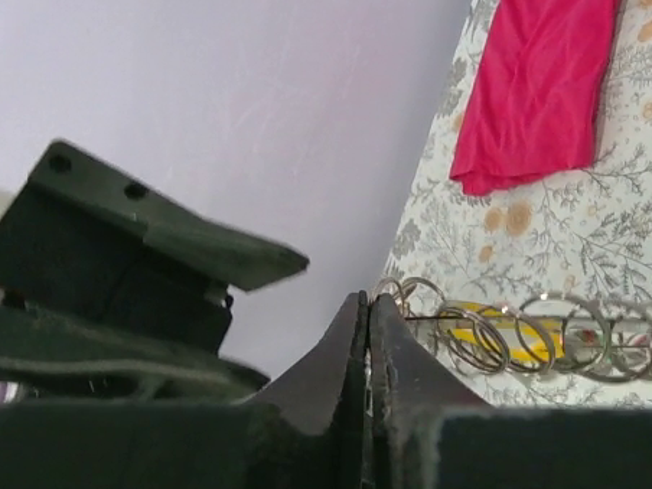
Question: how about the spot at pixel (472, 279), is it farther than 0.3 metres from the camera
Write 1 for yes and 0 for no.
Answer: 1

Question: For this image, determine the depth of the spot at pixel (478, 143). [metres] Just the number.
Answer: 0.630

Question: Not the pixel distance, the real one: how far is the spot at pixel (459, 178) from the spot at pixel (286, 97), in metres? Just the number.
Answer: 0.279

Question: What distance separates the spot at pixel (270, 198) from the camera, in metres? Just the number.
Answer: 0.809

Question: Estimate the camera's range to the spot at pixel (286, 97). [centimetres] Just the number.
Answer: 79.1

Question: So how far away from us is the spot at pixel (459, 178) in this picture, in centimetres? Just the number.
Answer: 66.2

